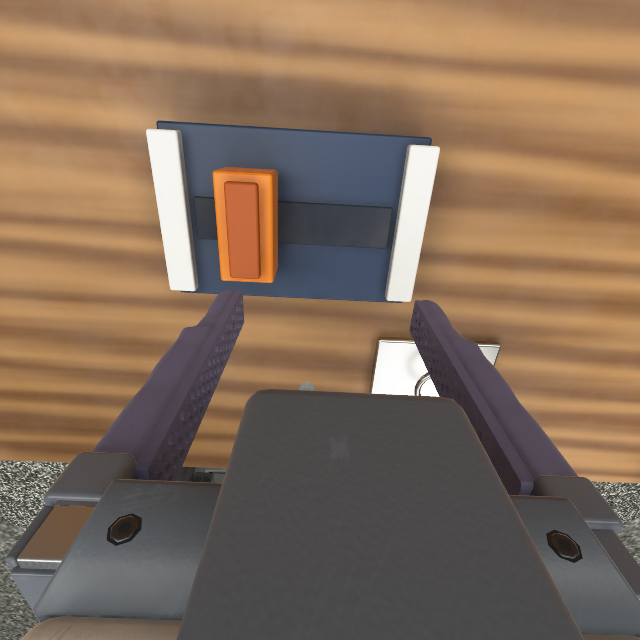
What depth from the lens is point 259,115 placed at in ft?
0.830

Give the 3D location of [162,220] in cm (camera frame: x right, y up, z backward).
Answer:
(-11.0, 7.0, -24.5)

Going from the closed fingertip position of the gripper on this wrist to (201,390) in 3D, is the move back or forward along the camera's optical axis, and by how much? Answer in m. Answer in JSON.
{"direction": "back", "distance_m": 0.062}

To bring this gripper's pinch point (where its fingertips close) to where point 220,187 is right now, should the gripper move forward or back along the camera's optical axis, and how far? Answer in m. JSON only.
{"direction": "forward", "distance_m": 0.043}

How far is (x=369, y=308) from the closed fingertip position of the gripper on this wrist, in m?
0.162

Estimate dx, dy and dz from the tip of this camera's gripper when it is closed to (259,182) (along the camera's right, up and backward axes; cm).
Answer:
(-4.0, 7.8, -4.2)

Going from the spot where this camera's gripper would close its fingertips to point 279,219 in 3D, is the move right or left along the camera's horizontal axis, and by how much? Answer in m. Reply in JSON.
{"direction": "left", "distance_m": 0.033}

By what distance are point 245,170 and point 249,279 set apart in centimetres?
6.9

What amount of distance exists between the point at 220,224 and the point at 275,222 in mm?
36

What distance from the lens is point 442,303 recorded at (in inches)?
12.69

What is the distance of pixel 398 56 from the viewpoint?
237 millimetres

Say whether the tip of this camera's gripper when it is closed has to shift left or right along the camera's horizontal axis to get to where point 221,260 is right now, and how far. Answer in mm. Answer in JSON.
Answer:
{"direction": "left", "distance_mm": 69}

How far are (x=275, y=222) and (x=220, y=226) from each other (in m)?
0.037

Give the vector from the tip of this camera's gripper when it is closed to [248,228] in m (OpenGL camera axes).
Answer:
(-0.048, 0.052, -0.047)

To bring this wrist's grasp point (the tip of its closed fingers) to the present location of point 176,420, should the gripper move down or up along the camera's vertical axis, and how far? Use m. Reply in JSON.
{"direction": "down", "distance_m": 0.030}

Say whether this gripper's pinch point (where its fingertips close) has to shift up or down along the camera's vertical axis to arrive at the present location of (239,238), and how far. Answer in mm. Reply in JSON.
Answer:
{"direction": "up", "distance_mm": 47}

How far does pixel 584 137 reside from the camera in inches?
10.23

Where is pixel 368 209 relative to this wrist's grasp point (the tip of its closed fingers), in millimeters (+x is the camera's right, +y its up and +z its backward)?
(30, 74, -78)

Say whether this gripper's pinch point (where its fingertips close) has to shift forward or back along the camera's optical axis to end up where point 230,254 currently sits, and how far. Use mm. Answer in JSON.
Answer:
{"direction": "forward", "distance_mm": 55}

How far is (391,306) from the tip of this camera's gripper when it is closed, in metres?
0.167
